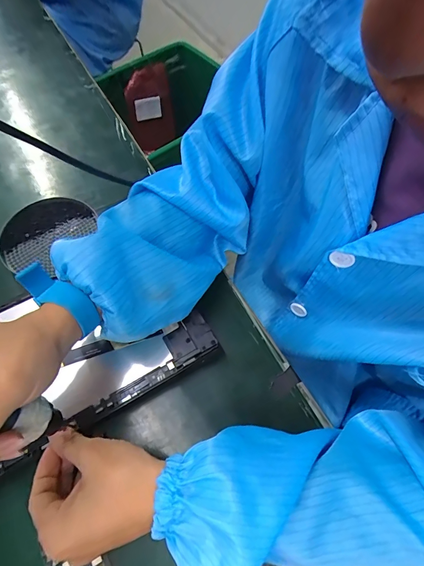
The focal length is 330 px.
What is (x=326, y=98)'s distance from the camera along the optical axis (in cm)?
24.1

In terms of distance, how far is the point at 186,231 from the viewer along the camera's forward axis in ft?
1.050

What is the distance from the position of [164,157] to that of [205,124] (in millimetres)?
368

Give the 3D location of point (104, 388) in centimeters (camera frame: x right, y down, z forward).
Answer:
(-11.8, 11.6, 36.3)

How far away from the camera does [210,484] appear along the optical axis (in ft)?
0.689

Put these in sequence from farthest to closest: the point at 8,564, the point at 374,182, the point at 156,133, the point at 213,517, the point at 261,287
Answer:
the point at 156,133, the point at 261,287, the point at 8,564, the point at 374,182, the point at 213,517

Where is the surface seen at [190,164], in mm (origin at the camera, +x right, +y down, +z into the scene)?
(-21, -118, 329)

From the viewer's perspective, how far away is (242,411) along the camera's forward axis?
315 millimetres

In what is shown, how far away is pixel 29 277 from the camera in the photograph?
0.256m

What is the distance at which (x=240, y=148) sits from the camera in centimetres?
29.6

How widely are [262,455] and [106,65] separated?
0.981 meters

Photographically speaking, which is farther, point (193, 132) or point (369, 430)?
point (193, 132)

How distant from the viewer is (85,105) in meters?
0.495

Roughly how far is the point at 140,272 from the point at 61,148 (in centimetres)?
30.1

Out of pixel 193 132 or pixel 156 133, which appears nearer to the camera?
pixel 193 132

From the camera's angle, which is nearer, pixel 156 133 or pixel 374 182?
pixel 374 182

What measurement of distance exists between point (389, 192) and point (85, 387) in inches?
13.36

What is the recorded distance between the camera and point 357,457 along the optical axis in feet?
0.804

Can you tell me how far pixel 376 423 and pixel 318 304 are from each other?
11.9 centimetres

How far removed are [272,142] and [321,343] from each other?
0.194 m

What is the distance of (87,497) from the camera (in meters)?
0.218

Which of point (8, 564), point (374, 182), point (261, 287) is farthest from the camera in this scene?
point (261, 287)

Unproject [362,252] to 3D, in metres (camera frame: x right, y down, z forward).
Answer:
(0.109, -0.022, 0.238)
